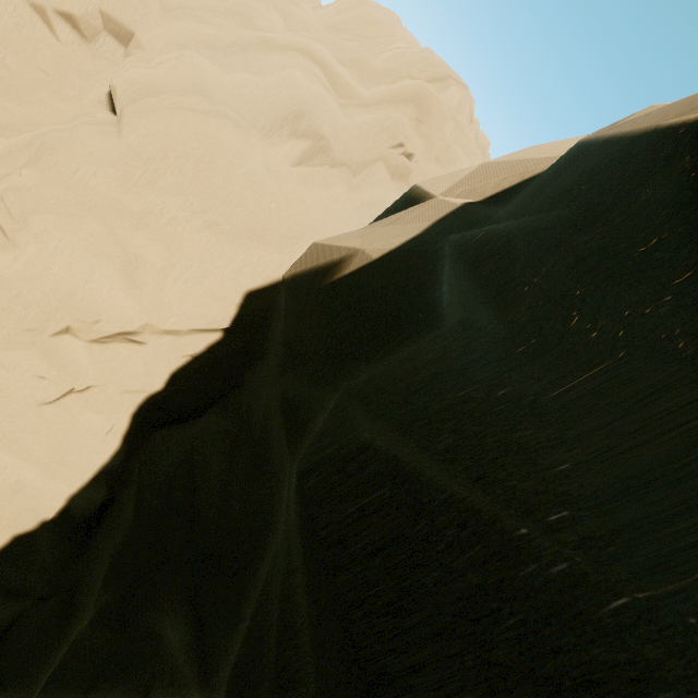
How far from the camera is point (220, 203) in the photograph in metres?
6.67

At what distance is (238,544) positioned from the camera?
377 cm

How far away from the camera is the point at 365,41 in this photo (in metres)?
9.51

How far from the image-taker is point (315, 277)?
14.5 ft

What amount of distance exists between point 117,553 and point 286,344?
4056mm

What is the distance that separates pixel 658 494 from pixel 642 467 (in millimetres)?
69

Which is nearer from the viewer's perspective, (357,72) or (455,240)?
(455,240)

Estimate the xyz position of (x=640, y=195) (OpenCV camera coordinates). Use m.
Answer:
(1.14, -0.60, 1.36)

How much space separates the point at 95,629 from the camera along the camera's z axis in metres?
3.34

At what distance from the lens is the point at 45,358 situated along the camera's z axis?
662 centimetres

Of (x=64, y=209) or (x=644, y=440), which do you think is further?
(x=64, y=209)

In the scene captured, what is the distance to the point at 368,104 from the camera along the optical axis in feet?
27.7

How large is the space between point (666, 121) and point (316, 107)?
765cm

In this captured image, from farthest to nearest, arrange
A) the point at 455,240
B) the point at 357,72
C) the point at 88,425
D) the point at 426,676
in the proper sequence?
the point at 357,72 > the point at 88,425 > the point at 455,240 > the point at 426,676

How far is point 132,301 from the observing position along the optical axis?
660 centimetres

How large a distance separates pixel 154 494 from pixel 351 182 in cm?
735

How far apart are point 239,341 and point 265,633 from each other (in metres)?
6.57

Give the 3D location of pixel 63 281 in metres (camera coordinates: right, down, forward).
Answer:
(-5.08, -1.19, 6.21)

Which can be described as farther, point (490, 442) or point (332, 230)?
point (332, 230)

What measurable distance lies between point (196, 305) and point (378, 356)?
5.22 meters

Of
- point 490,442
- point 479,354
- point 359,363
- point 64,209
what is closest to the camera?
point 490,442

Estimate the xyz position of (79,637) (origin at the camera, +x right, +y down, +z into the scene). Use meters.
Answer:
(-2.51, 2.69, 3.25)

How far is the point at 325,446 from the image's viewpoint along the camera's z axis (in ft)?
4.84
